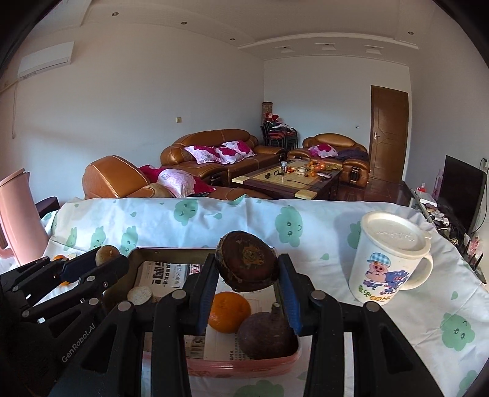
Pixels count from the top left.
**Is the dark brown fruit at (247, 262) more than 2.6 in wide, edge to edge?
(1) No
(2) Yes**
(1) No

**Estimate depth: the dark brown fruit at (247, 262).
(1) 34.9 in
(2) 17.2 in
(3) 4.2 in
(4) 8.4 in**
(3) 4.2 in

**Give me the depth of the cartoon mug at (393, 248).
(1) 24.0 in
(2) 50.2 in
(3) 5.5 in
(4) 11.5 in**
(3) 5.5 in

